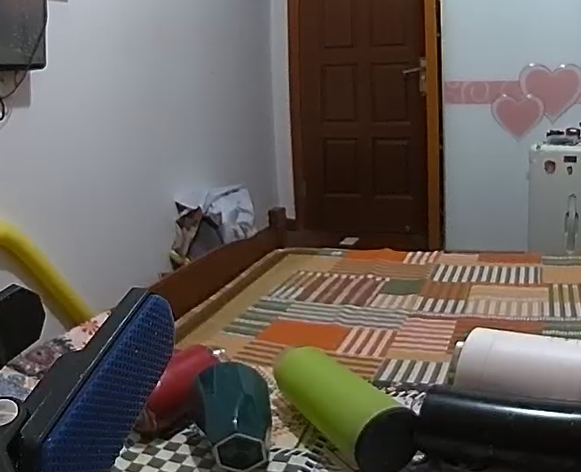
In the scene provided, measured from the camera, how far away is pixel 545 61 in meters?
1.998

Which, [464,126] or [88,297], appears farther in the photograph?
[464,126]

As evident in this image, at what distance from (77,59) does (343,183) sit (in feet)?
5.877

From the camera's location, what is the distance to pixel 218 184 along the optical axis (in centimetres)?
258.4

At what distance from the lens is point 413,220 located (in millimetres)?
2964

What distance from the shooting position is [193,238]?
2184 millimetres

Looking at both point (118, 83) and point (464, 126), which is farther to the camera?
point (464, 126)

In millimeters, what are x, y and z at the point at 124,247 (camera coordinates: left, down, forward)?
(610, 58, 1955)

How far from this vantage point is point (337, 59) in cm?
292.0

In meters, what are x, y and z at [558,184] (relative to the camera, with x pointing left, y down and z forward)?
(-0.939, -0.163, 1.769)

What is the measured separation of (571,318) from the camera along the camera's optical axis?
1034mm

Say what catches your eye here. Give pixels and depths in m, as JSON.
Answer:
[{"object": "black flask", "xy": [532, 431], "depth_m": 0.364}]

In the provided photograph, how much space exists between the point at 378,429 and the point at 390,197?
266.1cm

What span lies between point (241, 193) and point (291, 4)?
4.195ft

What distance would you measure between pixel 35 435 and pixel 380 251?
1.573 m

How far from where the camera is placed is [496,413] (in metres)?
0.385

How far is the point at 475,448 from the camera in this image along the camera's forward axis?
1.267 feet

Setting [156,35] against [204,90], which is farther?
[204,90]
